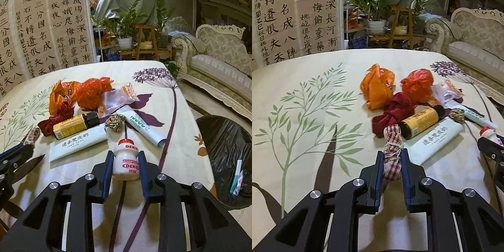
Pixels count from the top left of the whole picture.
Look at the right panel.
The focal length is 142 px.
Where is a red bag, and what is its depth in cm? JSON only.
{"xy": [416, 83], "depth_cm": 20.2}
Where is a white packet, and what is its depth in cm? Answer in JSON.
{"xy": [436, 143], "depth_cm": 16.0}
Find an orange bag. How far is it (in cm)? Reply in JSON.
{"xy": [376, 85], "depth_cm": 18.8}
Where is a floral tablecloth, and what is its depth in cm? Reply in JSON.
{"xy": [275, 161], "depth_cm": 12.7}
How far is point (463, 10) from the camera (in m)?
1.460
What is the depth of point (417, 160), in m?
0.150
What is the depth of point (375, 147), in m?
0.163
